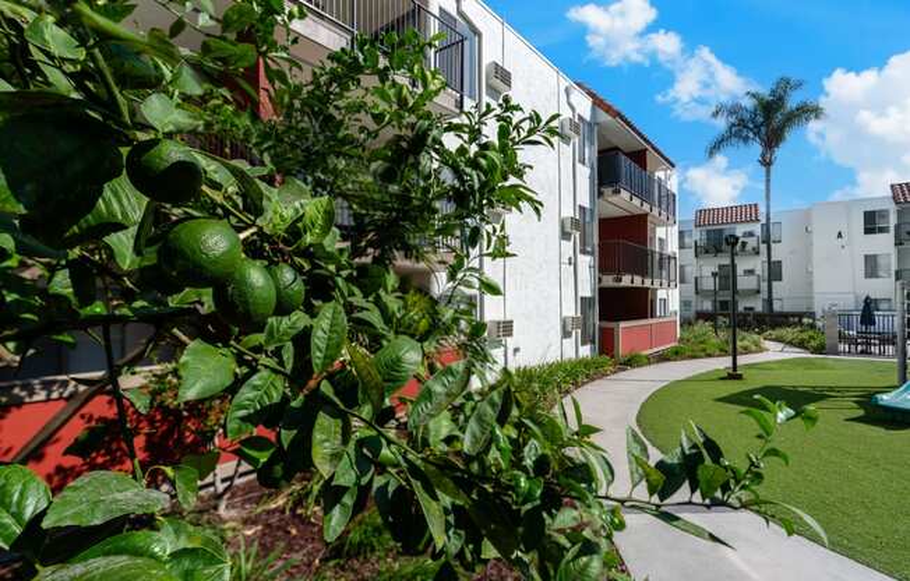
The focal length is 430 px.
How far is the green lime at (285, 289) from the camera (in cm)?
83.4
